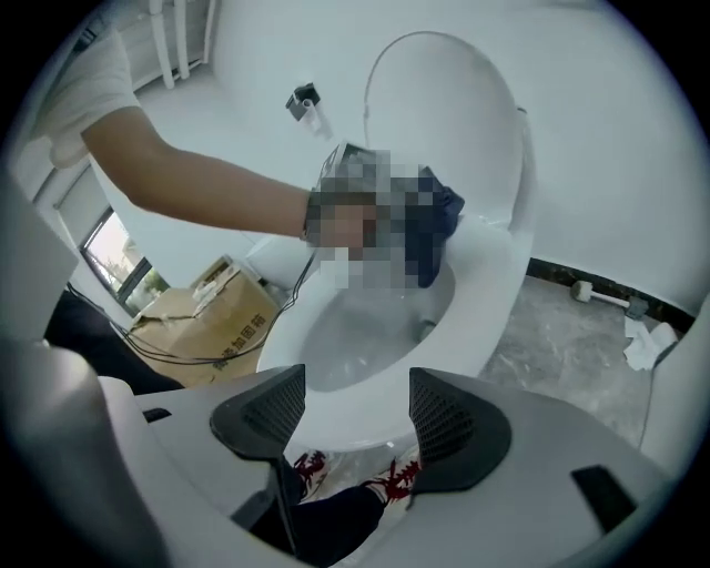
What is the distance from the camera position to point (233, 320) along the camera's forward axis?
25.19 inches

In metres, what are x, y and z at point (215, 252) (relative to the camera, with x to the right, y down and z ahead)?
(-1.344, -0.332, 1.289)

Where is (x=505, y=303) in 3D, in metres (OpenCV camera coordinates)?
(0.161, 0.017, 0.149)

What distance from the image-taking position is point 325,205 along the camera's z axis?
0.184 meters

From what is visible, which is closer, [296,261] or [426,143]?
[426,143]

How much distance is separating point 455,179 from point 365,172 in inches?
8.80

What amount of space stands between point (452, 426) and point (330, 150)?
45.99 inches

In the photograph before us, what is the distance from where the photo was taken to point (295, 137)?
2.872 feet

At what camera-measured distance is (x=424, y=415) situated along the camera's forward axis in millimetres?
73

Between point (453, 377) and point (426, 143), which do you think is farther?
point (426, 143)

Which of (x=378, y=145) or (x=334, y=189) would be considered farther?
(x=378, y=145)

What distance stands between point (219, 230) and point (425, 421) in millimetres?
1882

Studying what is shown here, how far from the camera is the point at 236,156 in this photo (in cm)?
114.1

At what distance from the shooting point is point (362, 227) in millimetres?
202

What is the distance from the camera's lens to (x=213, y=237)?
124.3 cm

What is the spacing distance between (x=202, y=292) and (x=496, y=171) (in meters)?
1.258

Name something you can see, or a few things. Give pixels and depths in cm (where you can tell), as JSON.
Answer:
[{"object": "seat", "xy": [494, 283], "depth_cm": 17.2}, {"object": "cloth", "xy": [442, 210]}]

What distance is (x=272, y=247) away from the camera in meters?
1.066
